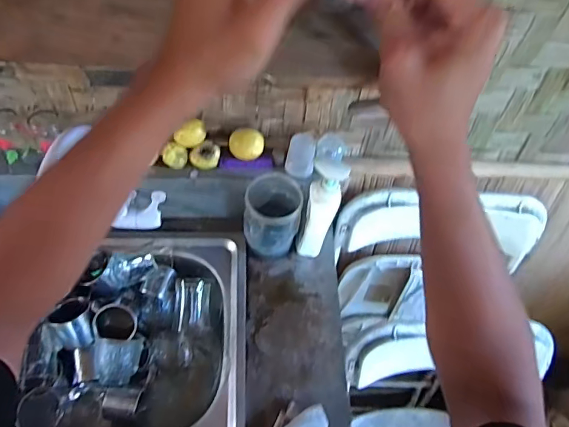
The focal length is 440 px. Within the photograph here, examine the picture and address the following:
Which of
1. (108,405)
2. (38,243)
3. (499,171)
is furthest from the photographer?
(499,171)

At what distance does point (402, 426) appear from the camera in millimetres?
1049

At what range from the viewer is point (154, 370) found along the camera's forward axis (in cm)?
80.5

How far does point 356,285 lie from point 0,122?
0.81 metres

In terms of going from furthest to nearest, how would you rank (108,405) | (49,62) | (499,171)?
(499,171) > (108,405) > (49,62)

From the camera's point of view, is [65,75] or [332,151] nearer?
[65,75]

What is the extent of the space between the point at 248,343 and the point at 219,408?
11.2 centimetres

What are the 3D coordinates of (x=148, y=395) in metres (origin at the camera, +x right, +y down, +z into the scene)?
(-0.232, 0.309, 0.740)

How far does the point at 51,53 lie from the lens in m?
0.49

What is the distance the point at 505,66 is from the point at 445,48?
0.57m

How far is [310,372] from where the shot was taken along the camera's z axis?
2.406ft

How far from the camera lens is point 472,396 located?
36.7 cm

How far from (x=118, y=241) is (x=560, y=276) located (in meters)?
1.06

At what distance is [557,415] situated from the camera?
4.370 feet

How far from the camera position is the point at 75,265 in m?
0.33

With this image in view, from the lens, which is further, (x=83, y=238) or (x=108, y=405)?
(x=108, y=405)

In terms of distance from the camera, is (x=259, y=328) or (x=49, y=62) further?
(x=259, y=328)

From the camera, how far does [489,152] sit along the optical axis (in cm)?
88.2

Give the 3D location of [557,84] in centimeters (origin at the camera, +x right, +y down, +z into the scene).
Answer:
(47.4, -22.4, 77.9)

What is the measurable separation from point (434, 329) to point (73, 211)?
1.007 ft

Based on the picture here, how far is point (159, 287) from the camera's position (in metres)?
0.83

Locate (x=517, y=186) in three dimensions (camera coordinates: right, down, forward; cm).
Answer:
(49.0, -5.7, 94.0)

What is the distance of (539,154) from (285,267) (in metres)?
0.56
